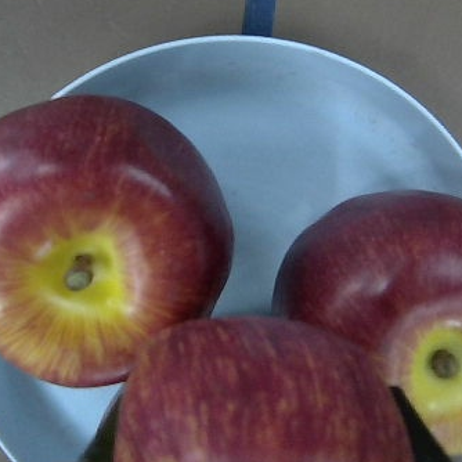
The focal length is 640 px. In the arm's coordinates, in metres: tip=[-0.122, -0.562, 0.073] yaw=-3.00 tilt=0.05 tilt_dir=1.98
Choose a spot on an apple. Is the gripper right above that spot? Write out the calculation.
Apple: pixel (262, 425)
Where the gripper would land: (241, 322)
Gap right in the picture ~ -0.003 m
Gap up in the picture ~ 0.025 m, ignoring height (the point only appears below the landing spot because of the viewpoint)
Picture right, in the arm's axes = (cos(yaw), sin(yaw)) = (cos(-3.00), sin(-3.00)) = (-0.990, -0.141)
Picture up, in the arm's axes = (-sin(yaw), cos(yaw)) = (0.141, -0.990)
Move = gap right * picture right + gap up * picture up = -0.003 * (-0.990, -0.141) + 0.025 * (0.141, -0.990) = (0.006, -0.024) m
Goal = tip + move = (-0.122, -0.562) + (0.006, -0.024) = (-0.116, -0.586) m
Distance to move = sqrt(0.006**2 + (-0.024)**2) = 0.025 m
Lined up (within 0.02 m)? 0.025 >= 0.02, so no
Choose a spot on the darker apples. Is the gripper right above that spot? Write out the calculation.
Darker apples: pixel (85, 237)
Where the gripper would land: (241, 322)
Gap right in the picture ~ -0.040 m
Gap up in the picture ~ 0.048 m
Picture right, in the arm's axes = (cos(yaw), sin(yaw)) = (cos(-3.00), sin(-3.00)) = (-0.990, -0.141)
Picture up, in the arm's axes = (-sin(yaw), cos(yaw)) = (0.141, -0.990)
Move = gap right * picture right + gap up * picture up = -0.040 * (-0.990, -0.141) + 0.048 * (0.141, -0.990) = (0.046, -0.042) m
Goal = tip + move = (-0.122, -0.562) + (0.046, -0.042) = (-0.076, -0.604) m
Distance to move = sqrt(0.046**2 + (-0.042)**2) = 0.062 m
Lined up (within 0.02 m)? 0.062 >= 0.02, so no
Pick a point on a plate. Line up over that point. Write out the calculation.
Plate: pixel (317, 134)
Where the gripper would land: (241, 322)
Gap right in the picture ~ 0.026 m
Gap up in the picture ~ 0.067 m
Picture right, in the arm's axes = (cos(yaw), sin(yaw)) = (cos(-3.00), sin(-3.00)) = (-0.990, -0.141)
Picture up, in the arm's axes = (-sin(yaw), cos(yaw)) = (0.141, -0.990)
Move = gap right * picture right + gap up * picture up = 0.026 * (-0.990, -0.141) + 0.067 * (0.141, -0.990) = (-0.016, -0.070) m
Goal = tip + move = (-0.122, -0.562) + (-0.016, -0.070) = (-0.138, -0.632) m
Distance to move = sqrt((-0.016)**2 + (-0.070)**2) = 0.072 m
Lined up before moving (within 0.02 m)? 0.072 >= 0.02, so no
